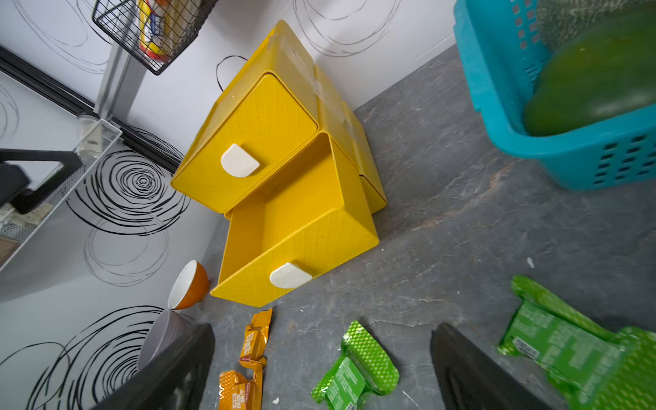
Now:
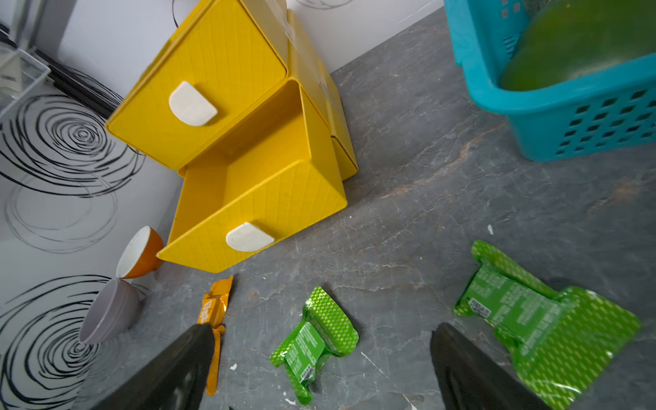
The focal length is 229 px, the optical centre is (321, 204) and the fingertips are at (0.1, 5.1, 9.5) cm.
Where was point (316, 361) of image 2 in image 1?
[357, 399]
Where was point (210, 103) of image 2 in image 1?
[254, 158]
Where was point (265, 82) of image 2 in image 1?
[299, 137]
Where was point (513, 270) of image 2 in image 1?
[559, 307]
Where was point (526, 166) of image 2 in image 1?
[563, 195]
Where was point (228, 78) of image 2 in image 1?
[268, 137]
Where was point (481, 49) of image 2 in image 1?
[497, 90]
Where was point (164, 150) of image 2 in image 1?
[214, 198]
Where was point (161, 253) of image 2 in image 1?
[214, 290]
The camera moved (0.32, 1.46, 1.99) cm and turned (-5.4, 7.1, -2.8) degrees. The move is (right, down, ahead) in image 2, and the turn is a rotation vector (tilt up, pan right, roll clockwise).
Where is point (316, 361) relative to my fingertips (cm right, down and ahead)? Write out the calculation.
Same point in image 1: (357, 399)
Lens distortion: small
Corrected for the turn = (357, 399) rotated by (5.4, -7.1, 2.8) degrees = (319, 364)
Shift in x = 319 − 316 = 3 px, too small to triangulate
Estimated depth ≈ 21.8 cm
Right of the camera ≈ -0.5 cm
Down from the camera ≈ 13.9 cm
From the fingertips = (right, down, depth) − fingertips = (-0.5, 13.9, 21.8) − (0.1, 5.1, 9.5) = (-0.6, 8.8, 12.3) cm
If I closed now, would that point be between the fingertips? no
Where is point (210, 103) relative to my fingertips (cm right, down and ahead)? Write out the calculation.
Same point in image 1: (254, 158)
Lens distortion: small, but non-square pixels can throw off triangulation
Estimated depth ≈ 22.6 cm
Right of the camera ≈ -10.9 cm
Down from the camera ≈ -9.3 cm
From the fingertips = (right, down, depth) − fingertips = (-10.9, -9.3, 22.6) − (0.1, 5.1, 9.5) = (-11.0, -14.4, 13.1) cm
If I closed now, would that point be between the fingertips? no
